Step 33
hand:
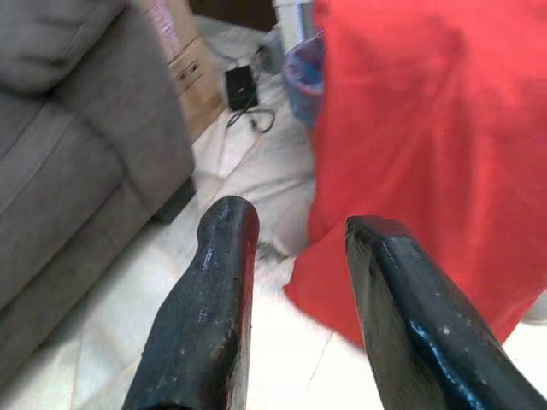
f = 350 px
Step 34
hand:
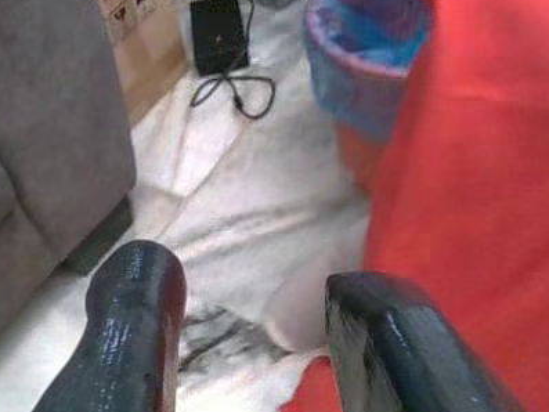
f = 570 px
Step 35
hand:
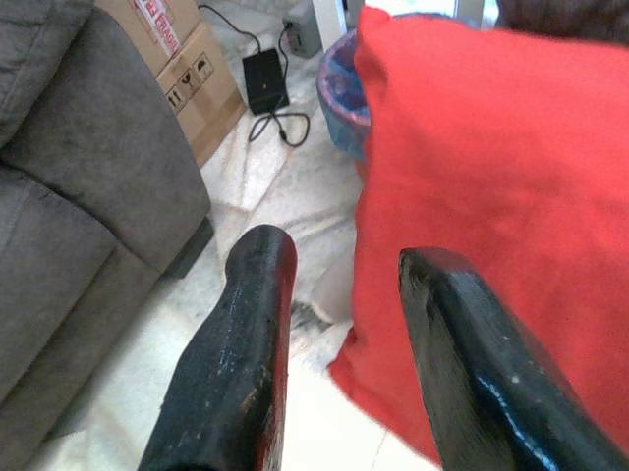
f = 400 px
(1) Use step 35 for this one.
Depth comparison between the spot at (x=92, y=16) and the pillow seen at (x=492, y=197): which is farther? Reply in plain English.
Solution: My answer is the spot at (x=92, y=16).
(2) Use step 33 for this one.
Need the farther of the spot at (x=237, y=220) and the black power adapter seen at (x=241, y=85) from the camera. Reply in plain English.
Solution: The more distant is the black power adapter seen at (x=241, y=85).
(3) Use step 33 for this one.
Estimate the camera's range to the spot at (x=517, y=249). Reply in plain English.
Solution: Depth: 379mm.
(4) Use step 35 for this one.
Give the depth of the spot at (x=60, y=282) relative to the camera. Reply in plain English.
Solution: About 517mm.
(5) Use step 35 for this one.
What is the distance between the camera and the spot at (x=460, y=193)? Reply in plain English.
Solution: I'd say 277mm.
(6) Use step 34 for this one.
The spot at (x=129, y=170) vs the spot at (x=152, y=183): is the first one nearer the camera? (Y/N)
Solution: Y.
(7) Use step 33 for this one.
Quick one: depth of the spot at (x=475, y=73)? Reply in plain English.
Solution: It's roughly 307mm from the lens.
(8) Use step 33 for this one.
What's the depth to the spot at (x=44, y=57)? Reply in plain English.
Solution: Its depth is about 489mm.
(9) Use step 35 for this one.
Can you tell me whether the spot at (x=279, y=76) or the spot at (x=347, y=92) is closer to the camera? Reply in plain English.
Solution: The spot at (x=347, y=92), I think.
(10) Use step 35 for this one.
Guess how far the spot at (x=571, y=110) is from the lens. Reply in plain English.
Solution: Maybe 222mm.
